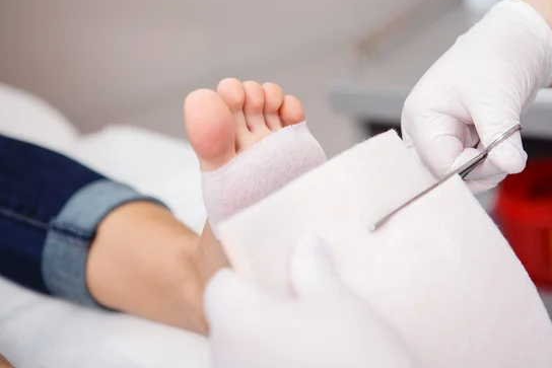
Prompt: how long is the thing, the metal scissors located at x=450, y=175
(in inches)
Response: The overall length of the metal scissors located at x=450, y=175 works out to 5.1 inches.

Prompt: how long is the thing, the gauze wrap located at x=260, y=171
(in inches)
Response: The overall length of the gauze wrap located at x=260, y=171 works out to 3.6 inches.

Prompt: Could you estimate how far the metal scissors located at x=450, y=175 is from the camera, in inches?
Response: The range from the camera to the metal scissors located at x=450, y=175 is 28.2 inches.

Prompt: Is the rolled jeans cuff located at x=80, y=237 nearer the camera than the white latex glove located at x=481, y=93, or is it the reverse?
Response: Comparing the rolled jeans cuff located at x=80, y=237 and the white latex glove located at x=481, y=93, the smaller distance from the camera belongs to the white latex glove.

